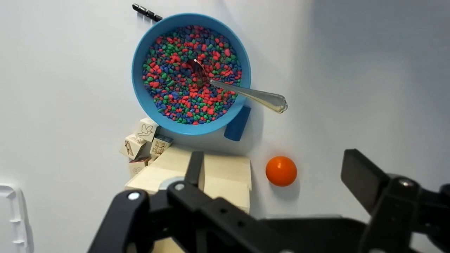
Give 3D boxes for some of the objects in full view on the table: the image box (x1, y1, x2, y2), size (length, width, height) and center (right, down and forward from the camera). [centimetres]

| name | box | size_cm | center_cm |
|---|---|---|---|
| orange ball | [266, 156, 297, 187] | [5.0, 4.2, 4.5] | [9.6, 7.3, 44.3] |

